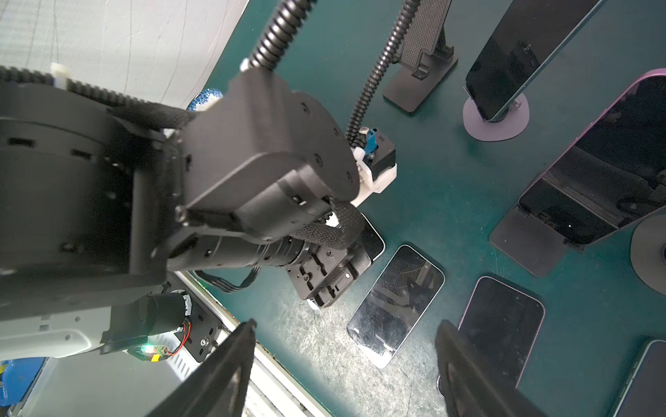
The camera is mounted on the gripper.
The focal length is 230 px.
Between pixel [610, 91] and the purple-edged phone @ [594, 162], the distance is two hundred four millimetres.
As for the purple-edged phone @ [594, 162] and the black stand @ [530, 242], the farther away is the black stand.
From the viewpoint of this photo, pixel [463, 345] is seventy-seven millimetres away.
The distance separating the black stand @ [530, 242] and pixel [560, 268] is roughly forty millimetres.
Measured point to point, pixel [121, 279] and pixel [492, 225] are three hundred fifty-five millimetres apart.
The picture puts pixel [492, 225] at a depth of three hundred eight millimetres.
